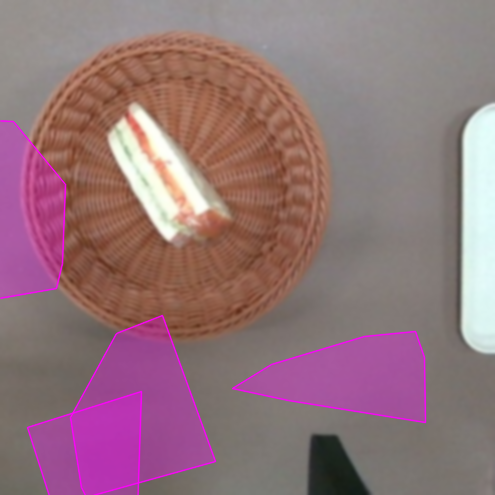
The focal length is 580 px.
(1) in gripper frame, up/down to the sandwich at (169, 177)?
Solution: 6.4 centimetres up.
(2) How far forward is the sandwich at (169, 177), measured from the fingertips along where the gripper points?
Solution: Roughly 34.8 centimetres.
